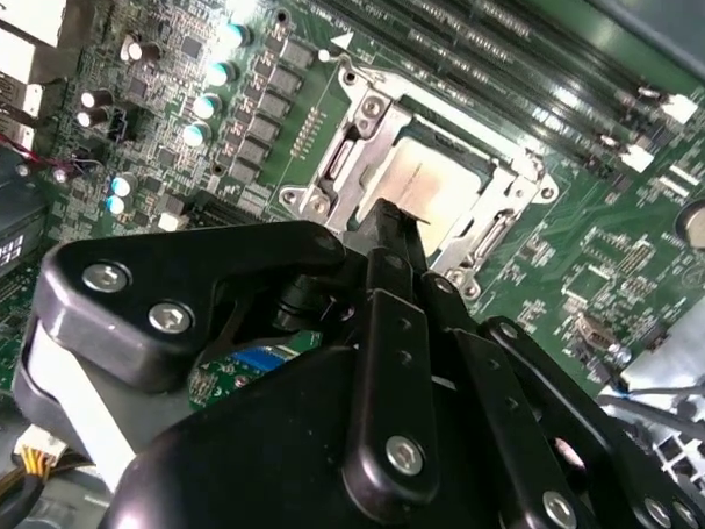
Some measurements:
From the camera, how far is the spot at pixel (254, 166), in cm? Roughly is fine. 19 cm
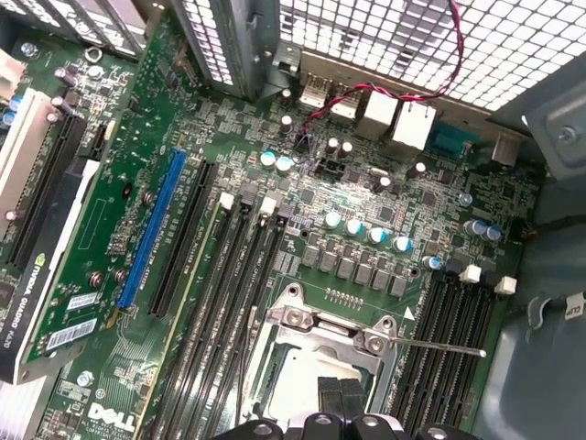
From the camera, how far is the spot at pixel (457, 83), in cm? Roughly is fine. 17 cm
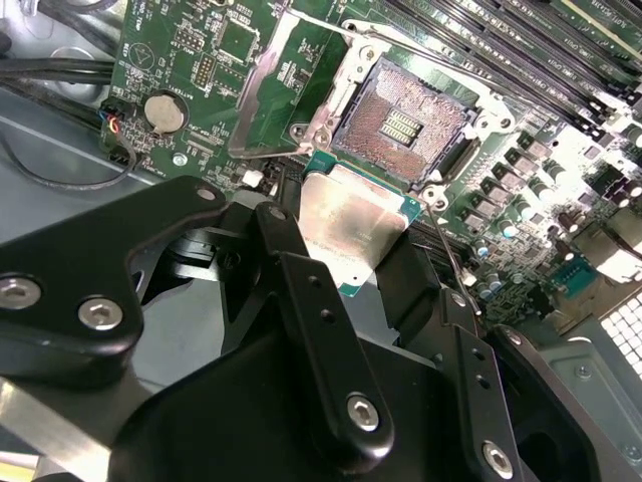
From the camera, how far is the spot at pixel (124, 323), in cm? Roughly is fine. 6 cm
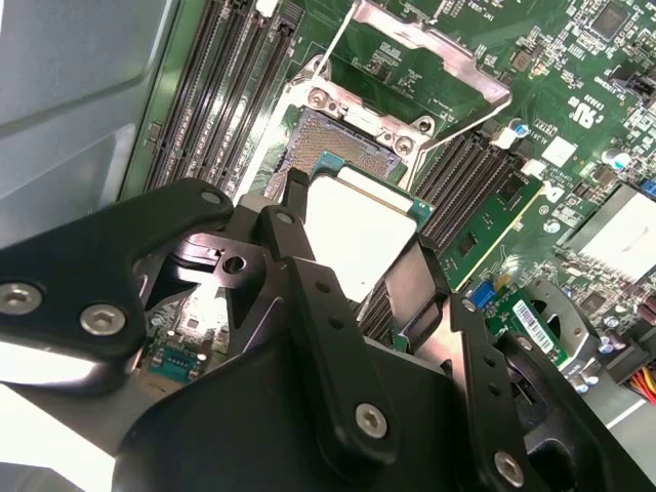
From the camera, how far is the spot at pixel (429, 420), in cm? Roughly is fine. 8 cm
